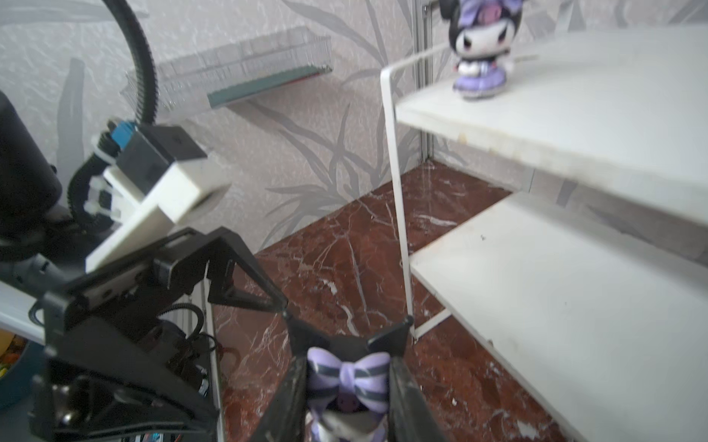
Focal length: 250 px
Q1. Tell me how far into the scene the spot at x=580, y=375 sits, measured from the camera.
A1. The depth is 19.7 cm.

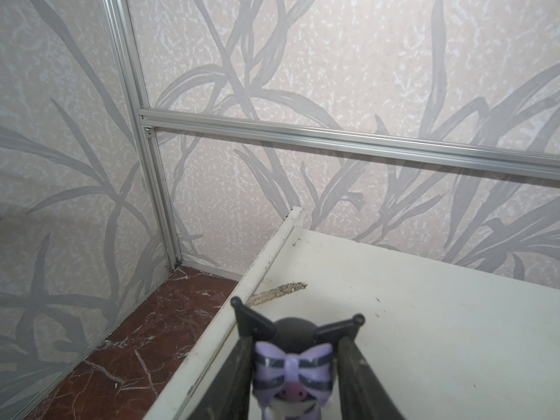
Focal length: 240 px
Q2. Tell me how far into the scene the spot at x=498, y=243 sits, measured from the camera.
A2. The depth is 42.7 cm.

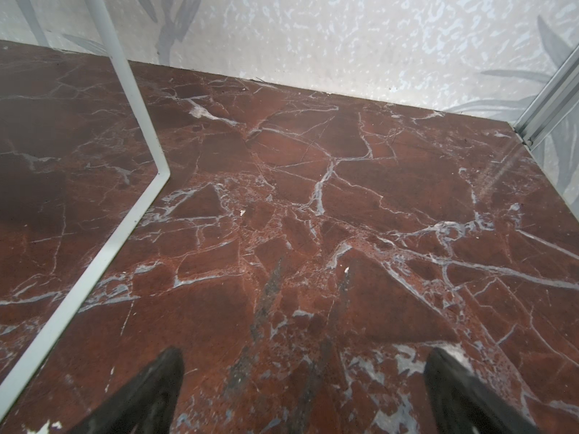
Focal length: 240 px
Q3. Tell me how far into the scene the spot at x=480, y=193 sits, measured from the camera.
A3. The depth is 25.9 cm.

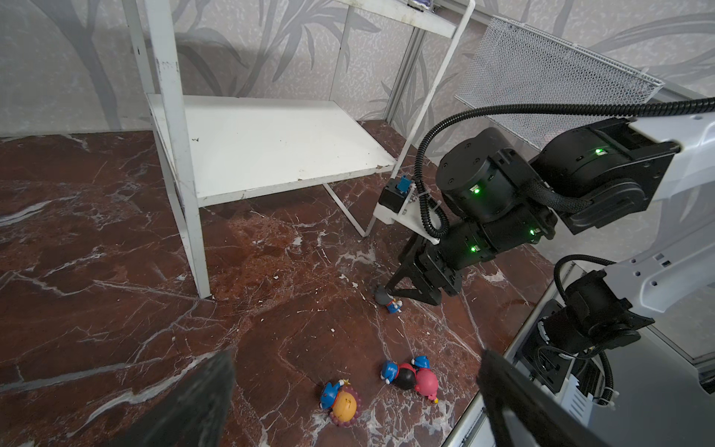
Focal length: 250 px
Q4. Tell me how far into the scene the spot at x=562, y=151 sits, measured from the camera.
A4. The depth is 24.2 cm.

